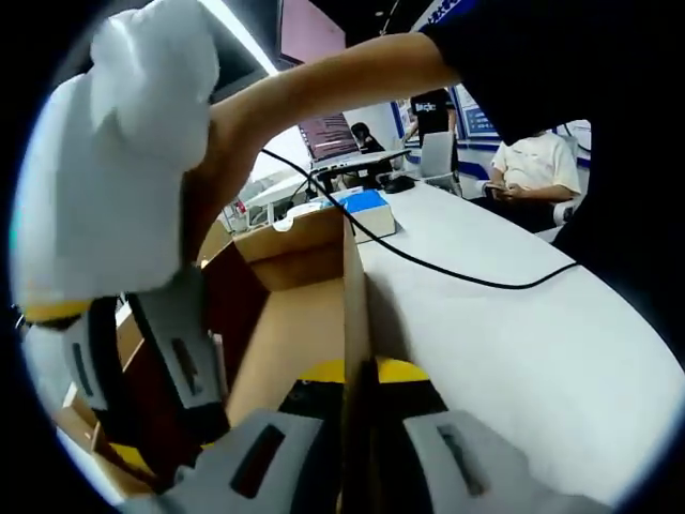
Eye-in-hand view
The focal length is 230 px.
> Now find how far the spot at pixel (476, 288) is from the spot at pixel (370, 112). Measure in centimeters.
429.3 centimeters or so.
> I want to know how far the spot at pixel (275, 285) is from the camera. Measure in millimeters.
300 millimeters, roughly.
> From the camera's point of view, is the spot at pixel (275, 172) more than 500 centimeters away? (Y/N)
N.
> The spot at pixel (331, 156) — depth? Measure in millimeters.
It's roughly 810 millimeters from the lens.
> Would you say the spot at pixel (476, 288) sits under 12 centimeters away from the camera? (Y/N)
N.
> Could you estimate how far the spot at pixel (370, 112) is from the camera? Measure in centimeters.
346.2 centimeters, roughly.
